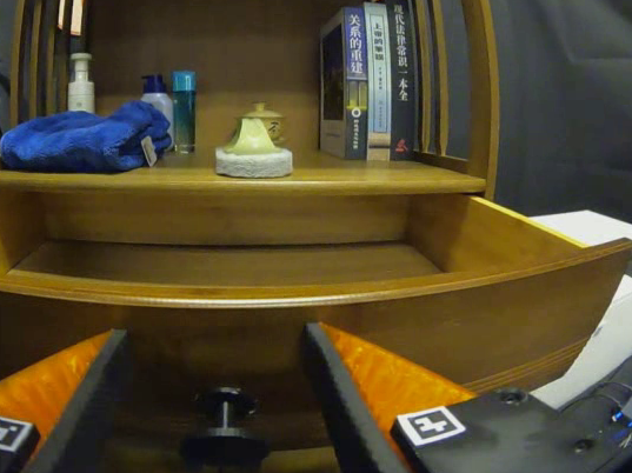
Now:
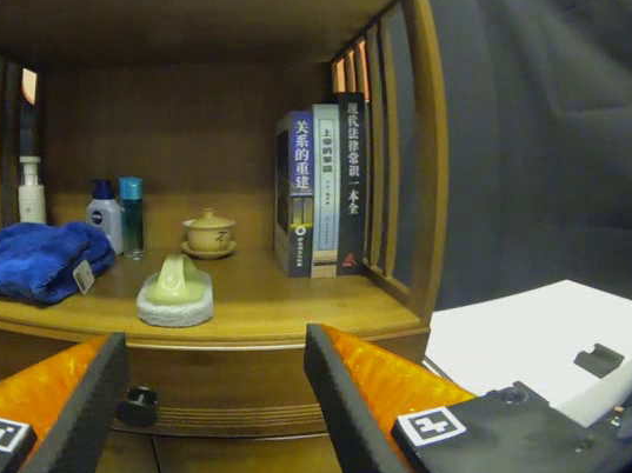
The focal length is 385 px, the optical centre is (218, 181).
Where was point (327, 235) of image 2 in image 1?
[381, 119]
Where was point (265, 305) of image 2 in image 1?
[334, 170]
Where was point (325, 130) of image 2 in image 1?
[375, 23]
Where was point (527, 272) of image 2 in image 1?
[548, 205]
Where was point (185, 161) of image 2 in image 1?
[233, 65]
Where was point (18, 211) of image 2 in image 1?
[68, 106]
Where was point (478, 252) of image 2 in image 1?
[499, 183]
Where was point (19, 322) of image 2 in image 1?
[88, 187]
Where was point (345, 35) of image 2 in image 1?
out of view
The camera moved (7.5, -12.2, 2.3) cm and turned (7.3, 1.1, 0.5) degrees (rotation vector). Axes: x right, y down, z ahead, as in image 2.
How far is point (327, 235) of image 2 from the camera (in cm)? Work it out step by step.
In image 1: (381, 119)
Lens distortion: too large to triangulate
Estimated depth ≈ 51.3 cm
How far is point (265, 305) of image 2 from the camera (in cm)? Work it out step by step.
In image 1: (334, 170)
Lens distortion: too large to triangulate
Estimated depth ≈ 41.9 cm
